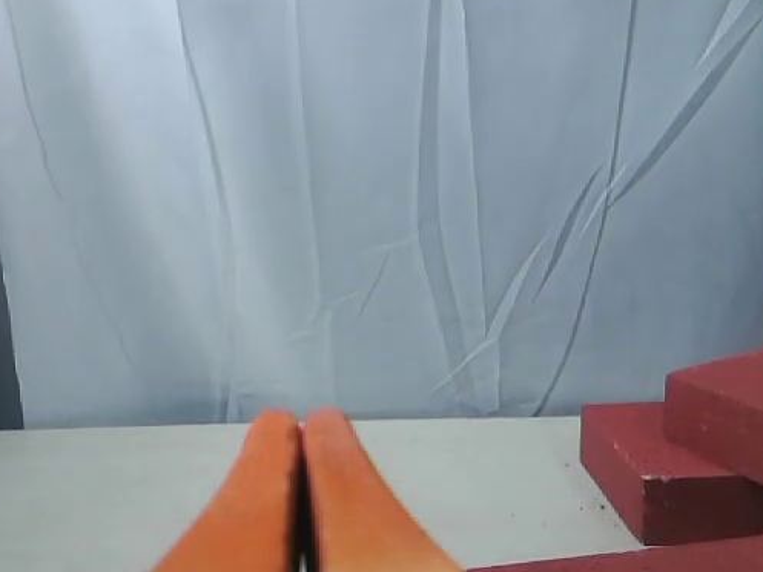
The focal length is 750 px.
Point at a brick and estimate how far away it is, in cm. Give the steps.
Location: (668, 494)
Edges: (634, 533), (694, 456)
Apparent span = sqrt((694 - 634)^2 + (533 - 456)^2) = 98 px
Actual span ≈ 6.7 cm
Distance from the camera = focal length * actual span / apparent span = 750 * 6.7 / 98 = 51.3 cm
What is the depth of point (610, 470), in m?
0.554
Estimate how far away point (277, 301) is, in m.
0.728
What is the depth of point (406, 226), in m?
0.702
